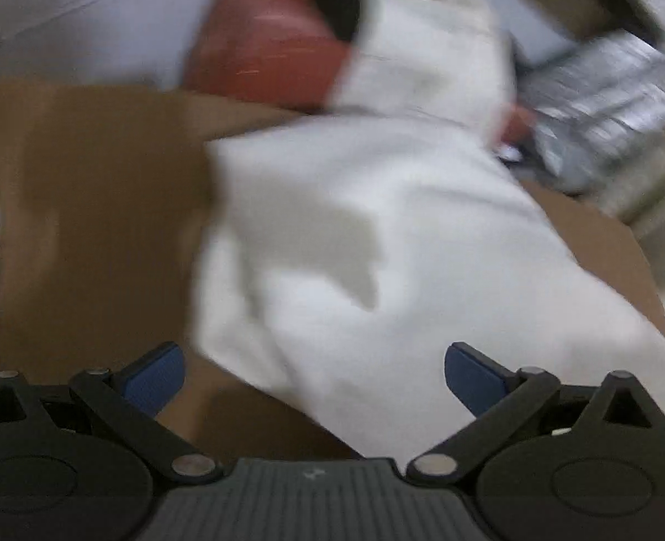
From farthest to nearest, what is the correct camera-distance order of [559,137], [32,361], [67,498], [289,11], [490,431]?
[559,137], [289,11], [32,361], [490,431], [67,498]

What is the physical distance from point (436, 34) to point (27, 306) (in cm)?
45.2

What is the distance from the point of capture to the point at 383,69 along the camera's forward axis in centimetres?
41.0

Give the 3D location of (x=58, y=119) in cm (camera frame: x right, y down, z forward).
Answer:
(-20.0, -11.2, 23.7)

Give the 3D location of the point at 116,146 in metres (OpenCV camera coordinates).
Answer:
(-0.149, -0.087, 0.248)

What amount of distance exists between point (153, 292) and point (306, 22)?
333 millimetres

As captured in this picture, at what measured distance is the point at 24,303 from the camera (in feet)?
0.60

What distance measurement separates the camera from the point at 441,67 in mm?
412

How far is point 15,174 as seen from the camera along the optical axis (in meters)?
0.21

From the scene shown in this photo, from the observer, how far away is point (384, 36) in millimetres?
386

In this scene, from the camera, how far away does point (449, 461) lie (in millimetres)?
64

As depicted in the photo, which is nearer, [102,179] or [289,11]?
[102,179]

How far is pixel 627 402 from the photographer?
0.259 feet

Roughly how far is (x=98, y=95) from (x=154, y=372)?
0.853 ft

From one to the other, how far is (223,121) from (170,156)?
2.16 inches

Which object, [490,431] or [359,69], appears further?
[359,69]

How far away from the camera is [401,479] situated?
6.1 cm

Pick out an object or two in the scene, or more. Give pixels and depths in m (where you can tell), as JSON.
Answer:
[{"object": "brown cardboard board", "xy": [86, 212], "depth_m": 0.220}, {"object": "white garment", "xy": [390, 251]}]
